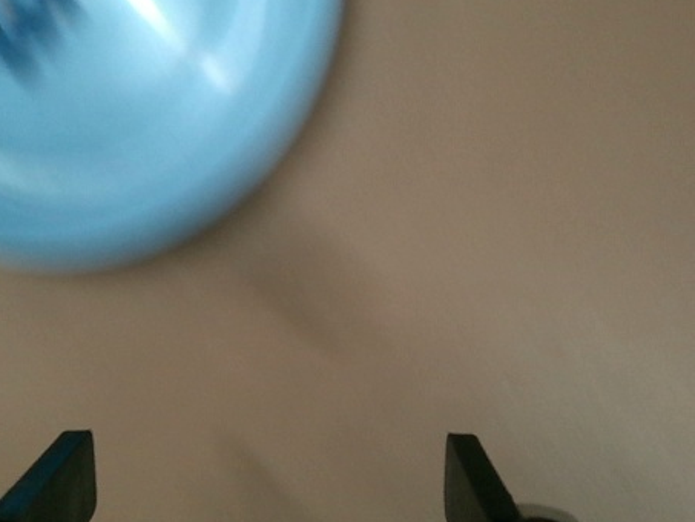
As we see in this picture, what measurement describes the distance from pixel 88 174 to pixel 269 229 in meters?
0.067

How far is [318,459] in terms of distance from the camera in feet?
0.730

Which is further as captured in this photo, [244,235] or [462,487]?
[244,235]

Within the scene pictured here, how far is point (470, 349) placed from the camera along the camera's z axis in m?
0.220

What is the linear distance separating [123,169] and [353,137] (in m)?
0.082

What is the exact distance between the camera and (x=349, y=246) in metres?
0.216

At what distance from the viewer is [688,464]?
22.4 centimetres

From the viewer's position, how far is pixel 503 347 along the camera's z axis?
220 mm

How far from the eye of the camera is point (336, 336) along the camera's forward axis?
0.219m

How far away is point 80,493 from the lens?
0.140 m

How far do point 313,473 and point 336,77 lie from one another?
0.145 metres

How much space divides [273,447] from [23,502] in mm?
116

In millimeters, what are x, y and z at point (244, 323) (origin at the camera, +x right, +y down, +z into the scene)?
(-38, 23, 218)

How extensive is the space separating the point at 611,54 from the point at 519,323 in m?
0.100

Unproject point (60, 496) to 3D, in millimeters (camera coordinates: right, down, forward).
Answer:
(-63, 52, 127)

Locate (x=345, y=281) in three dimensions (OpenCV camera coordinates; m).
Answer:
(-0.001, 0.007, 0.217)

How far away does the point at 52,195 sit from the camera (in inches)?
7.97

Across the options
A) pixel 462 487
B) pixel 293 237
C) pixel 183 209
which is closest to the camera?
pixel 462 487

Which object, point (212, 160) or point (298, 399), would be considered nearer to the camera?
point (212, 160)

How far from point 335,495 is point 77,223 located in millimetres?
136

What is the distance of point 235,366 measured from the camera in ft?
0.719

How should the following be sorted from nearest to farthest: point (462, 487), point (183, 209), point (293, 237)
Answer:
point (462, 487)
point (183, 209)
point (293, 237)
